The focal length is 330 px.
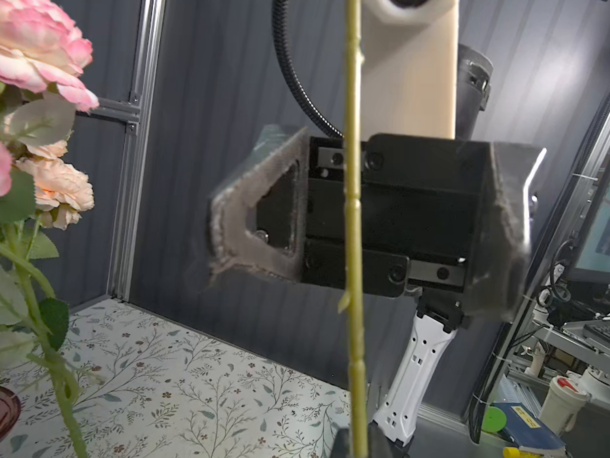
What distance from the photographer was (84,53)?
0.685ft

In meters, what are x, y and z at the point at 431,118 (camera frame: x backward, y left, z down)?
(-0.150, -0.059, -0.047)

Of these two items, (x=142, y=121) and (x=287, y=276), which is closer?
(x=287, y=276)

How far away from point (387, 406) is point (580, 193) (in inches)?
22.73

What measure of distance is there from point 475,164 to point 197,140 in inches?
33.30

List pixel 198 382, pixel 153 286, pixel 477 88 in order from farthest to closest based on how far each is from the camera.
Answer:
pixel 153 286 > pixel 198 382 > pixel 477 88

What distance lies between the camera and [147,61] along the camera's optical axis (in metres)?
0.876

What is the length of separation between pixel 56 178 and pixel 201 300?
0.611m

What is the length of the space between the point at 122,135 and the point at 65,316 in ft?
2.587

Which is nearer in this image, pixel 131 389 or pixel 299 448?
pixel 299 448

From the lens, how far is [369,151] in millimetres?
146

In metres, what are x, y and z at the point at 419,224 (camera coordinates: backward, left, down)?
(-0.149, -0.053, -0.002)

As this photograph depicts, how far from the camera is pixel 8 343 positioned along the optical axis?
7.89 inches

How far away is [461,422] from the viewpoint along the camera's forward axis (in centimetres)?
78.4

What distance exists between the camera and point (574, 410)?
2.524 ft

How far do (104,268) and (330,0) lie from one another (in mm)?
835

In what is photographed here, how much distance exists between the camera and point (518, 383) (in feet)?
3.248

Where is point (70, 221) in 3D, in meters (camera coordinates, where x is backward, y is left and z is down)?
(-0.429, 0.260, -0.005)

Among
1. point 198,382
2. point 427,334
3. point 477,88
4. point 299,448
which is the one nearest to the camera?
point 477,88

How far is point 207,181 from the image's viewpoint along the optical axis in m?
0.902

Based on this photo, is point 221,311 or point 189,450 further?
point 221,311

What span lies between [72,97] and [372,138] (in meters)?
0.155

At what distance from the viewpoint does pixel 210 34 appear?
2.754 ft
